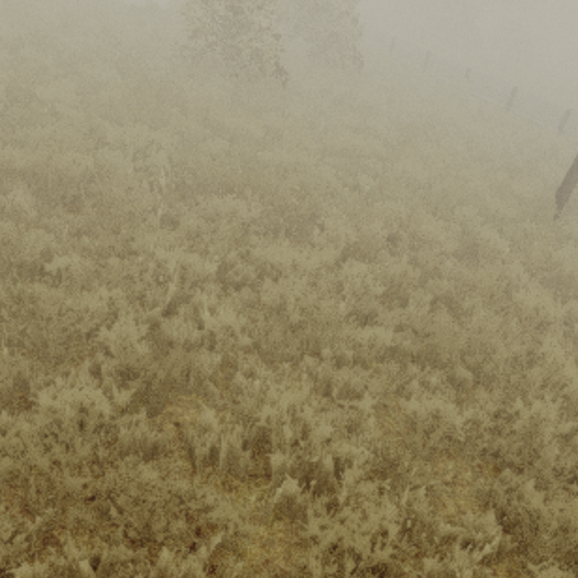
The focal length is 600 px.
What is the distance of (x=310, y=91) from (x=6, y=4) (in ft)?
23.6

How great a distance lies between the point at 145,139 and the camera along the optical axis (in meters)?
9.19

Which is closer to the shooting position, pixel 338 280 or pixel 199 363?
pixel 199 363

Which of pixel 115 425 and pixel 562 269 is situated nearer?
pixel 115 425

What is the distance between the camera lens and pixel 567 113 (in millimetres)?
19665

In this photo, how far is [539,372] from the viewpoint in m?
5.35

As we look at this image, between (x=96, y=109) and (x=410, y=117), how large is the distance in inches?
353

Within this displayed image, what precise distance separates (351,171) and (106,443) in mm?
7174

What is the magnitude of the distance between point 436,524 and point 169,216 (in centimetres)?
491

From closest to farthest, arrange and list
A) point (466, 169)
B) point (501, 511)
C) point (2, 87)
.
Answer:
point (501, 511) → point (2, 87) → point (466, 169)

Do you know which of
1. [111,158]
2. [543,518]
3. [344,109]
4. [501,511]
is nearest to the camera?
[543,518]

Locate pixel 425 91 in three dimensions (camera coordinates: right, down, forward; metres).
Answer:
(4.61, -6.55, 20.00)

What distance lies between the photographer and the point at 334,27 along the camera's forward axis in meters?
18.4

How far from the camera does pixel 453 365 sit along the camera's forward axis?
5951 mm

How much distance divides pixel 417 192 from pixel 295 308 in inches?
216

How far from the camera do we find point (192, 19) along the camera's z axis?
13.8m

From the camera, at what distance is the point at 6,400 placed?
14.4 feet

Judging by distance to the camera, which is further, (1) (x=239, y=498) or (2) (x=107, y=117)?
(2) (x=107, y=117)

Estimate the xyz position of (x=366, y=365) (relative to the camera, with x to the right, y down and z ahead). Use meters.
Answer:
(0.80, 0.77, 5.92)

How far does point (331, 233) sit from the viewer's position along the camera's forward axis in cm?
753

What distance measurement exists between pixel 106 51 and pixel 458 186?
8139mm

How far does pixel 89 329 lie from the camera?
4898 millimetres

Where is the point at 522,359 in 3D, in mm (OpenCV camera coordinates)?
(2521, 758, 6193)
